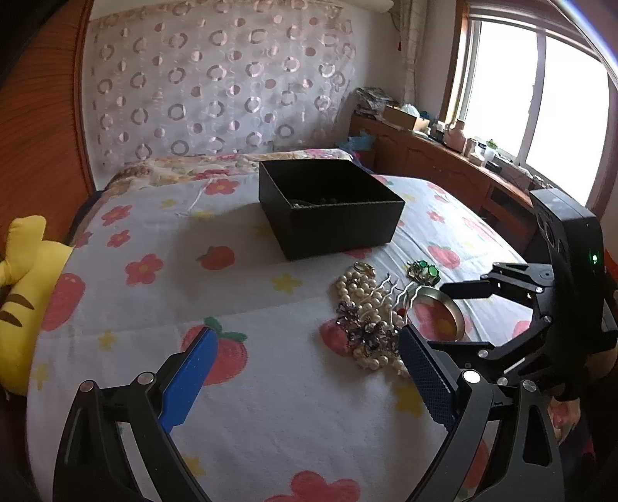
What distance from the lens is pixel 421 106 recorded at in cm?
162.8

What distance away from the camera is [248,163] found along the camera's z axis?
1.143m

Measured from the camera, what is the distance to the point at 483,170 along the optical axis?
1031 mm

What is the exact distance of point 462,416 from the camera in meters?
0.047

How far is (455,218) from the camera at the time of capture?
361mm

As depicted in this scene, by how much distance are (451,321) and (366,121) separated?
83.49 inches

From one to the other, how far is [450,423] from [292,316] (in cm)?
13.8

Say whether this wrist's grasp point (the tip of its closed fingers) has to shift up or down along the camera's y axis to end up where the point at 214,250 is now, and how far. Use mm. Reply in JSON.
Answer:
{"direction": "up", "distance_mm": 47}

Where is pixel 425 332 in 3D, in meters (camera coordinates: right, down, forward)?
(0.099, 0.059, 0.179)

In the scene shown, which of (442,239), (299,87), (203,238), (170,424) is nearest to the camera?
(170,424)

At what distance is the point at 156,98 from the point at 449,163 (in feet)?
7.110

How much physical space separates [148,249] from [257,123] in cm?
193.7

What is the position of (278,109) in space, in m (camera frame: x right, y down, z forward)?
(-0.258, -1.301, 1.707)

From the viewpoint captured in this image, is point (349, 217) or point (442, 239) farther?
point (442, 239)

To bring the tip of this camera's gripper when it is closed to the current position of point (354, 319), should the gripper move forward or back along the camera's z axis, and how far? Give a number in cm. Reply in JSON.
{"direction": "forward", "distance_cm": 3.7}

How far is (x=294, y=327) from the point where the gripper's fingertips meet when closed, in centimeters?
4.4

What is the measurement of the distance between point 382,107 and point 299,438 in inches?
88.61

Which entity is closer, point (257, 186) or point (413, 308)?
point (413, 308)

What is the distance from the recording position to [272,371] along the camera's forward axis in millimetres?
143

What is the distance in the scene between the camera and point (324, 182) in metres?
0.309

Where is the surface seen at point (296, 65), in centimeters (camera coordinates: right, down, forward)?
(-10.1, -163.4, 146.1)

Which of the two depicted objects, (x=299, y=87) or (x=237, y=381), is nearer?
(x=237, y=381)

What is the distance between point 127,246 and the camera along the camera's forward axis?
0.211 m

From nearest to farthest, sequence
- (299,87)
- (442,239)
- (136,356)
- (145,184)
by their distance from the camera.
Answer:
(136,356) < (442,239) < (145,184) < (299,87)

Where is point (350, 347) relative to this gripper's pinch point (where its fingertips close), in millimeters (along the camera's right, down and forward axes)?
(31, 27, 33)

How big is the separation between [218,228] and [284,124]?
1.955 metres

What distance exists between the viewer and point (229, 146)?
177.7 centimetres
